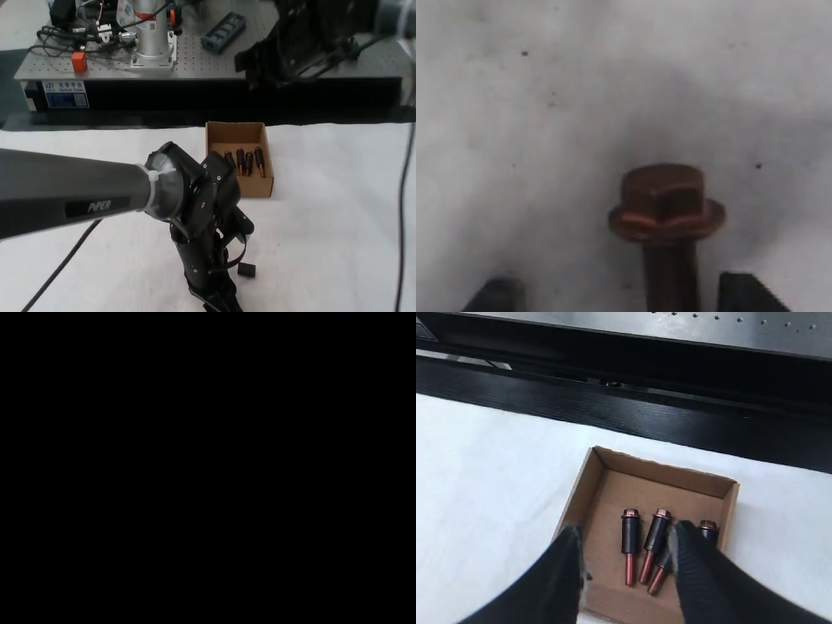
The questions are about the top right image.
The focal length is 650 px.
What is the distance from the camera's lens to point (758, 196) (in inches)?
5.15

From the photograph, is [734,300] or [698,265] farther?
[698,265]

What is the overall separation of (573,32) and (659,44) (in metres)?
0.016

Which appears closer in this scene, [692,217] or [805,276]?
[692,217]

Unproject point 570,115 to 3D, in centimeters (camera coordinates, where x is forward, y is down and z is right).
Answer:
(11.9, -0.7, -1.0)

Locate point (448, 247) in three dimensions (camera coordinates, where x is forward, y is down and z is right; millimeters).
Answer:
(119, 17, -32)

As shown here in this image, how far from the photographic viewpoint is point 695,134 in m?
0.125

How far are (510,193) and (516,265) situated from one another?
14 mm

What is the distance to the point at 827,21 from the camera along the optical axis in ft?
0.413

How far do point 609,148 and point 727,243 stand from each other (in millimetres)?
32

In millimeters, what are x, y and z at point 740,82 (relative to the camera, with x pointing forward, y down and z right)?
(125, -14, 22)

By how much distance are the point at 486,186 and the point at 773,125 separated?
0.057 meters

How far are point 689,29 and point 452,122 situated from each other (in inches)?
1.82

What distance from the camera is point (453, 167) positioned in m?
0.116

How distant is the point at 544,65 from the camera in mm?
116

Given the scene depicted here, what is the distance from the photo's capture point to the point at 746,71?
124mm

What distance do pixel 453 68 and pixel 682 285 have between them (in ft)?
0.184

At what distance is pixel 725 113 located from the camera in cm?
12.5

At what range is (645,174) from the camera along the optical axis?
119mm

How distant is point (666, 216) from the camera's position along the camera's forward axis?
11.2 cm
